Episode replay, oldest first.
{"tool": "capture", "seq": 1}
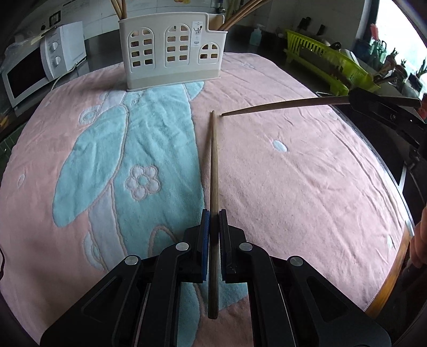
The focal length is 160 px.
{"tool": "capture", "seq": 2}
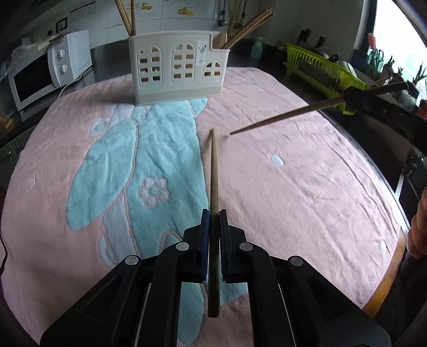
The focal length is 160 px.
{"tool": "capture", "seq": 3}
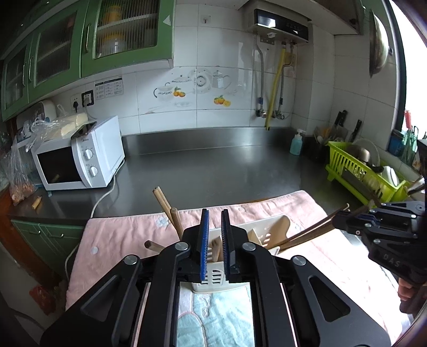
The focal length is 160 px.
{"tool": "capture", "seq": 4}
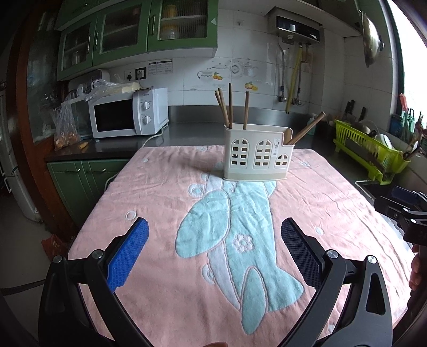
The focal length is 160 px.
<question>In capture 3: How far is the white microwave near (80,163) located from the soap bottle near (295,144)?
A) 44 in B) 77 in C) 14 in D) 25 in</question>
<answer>A</answer>
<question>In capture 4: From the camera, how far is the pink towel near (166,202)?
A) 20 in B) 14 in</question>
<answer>B</answer>
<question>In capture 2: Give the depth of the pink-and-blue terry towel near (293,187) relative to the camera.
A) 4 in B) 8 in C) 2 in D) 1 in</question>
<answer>B</answer>
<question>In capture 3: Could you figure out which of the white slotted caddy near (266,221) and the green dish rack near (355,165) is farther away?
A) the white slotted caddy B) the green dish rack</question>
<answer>B</answer>
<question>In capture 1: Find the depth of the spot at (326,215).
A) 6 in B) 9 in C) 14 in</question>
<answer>A</answer>
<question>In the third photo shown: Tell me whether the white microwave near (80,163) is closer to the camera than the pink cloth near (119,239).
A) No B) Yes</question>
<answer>A</answer>
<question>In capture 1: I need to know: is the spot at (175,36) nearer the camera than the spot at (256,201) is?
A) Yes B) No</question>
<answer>B</answer>
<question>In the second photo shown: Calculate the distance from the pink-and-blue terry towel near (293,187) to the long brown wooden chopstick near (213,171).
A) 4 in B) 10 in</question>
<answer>A</answer>
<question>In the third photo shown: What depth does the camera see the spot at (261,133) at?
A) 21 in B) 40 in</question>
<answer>B</answer>
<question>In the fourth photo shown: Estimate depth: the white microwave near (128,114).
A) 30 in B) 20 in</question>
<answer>A</answer>
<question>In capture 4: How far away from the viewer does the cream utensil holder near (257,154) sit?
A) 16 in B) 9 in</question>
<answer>A</answer>
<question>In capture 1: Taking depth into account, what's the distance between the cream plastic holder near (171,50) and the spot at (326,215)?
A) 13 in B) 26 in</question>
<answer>A</answer>
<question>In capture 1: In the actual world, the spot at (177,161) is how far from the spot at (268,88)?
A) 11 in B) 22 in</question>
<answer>A</answer>
